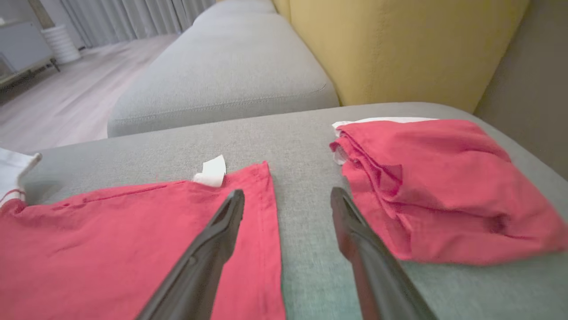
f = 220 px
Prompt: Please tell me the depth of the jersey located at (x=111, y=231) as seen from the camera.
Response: 18.3cm.

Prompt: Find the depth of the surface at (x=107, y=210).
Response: 19.7cm.

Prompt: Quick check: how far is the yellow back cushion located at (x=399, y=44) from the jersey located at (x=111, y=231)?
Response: 49.4cm.

